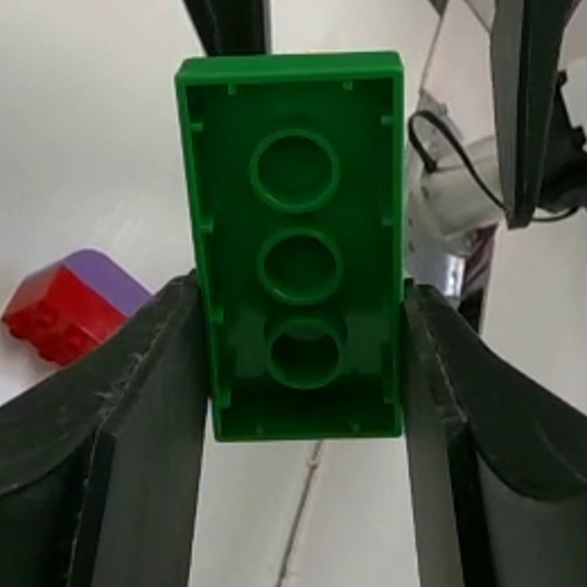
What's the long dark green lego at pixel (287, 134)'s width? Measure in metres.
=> 0.031 metres.
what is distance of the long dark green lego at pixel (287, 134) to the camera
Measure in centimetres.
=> 12.8 centimetres.
